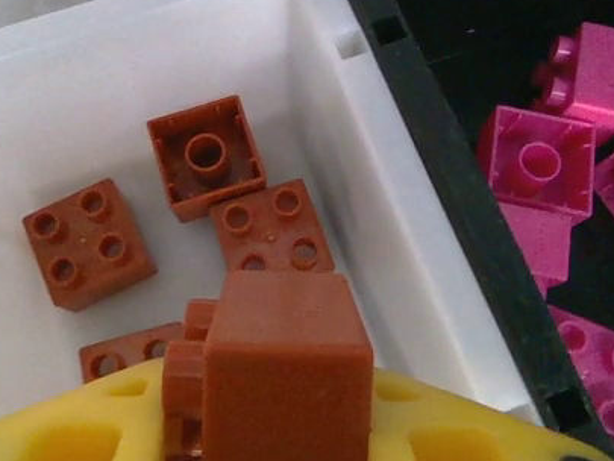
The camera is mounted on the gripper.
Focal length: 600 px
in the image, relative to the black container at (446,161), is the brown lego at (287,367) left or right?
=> left
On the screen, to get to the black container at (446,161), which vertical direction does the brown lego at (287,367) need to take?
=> up
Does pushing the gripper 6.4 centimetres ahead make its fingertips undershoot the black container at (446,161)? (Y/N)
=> N
